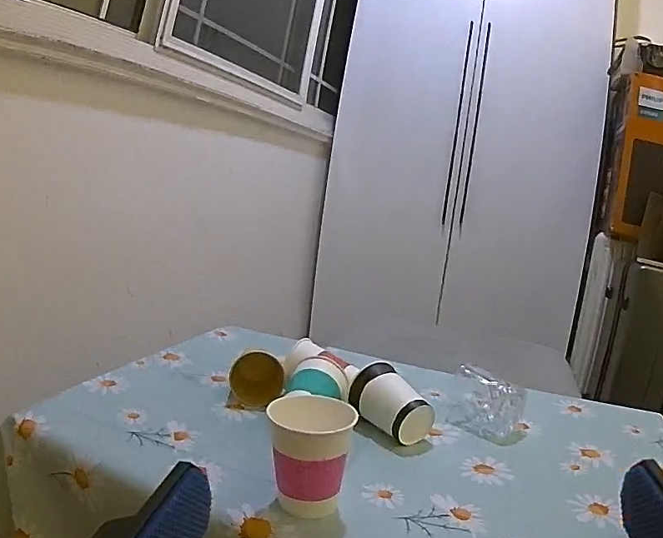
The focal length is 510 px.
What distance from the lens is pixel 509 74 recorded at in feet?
5.583

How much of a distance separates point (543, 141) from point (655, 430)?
4.287 feet

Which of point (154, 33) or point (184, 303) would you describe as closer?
point (154, 33)

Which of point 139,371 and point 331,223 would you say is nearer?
point 139,371

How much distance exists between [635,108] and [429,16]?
0.870m

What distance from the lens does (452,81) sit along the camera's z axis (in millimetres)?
1779

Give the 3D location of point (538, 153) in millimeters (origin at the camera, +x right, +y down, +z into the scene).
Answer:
(722, -429, 1694)

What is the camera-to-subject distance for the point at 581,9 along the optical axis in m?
1.573

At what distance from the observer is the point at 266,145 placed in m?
1.588

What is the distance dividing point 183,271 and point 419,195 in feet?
3.119

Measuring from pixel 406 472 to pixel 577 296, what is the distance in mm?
1448

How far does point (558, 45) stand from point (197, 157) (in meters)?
1.320

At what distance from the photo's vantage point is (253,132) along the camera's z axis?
4.901 feet

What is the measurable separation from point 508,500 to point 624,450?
0.766ft

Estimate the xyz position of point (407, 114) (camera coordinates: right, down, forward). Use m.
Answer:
(0.270, -0.586, 1.855)

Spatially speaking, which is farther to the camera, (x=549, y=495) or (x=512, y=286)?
(x=512, y=286)

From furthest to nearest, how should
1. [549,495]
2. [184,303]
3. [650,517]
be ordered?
[184,303], [549,495], [650,517]

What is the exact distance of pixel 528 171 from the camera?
171.2cm

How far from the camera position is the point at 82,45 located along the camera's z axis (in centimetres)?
80.5

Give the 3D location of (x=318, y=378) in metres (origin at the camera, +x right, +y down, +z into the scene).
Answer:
(-0.015, 0.124, 0.577)

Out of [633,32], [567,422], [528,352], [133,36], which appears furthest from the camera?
[633,32]

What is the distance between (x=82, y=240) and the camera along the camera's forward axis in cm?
94.7

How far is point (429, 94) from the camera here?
1.816m
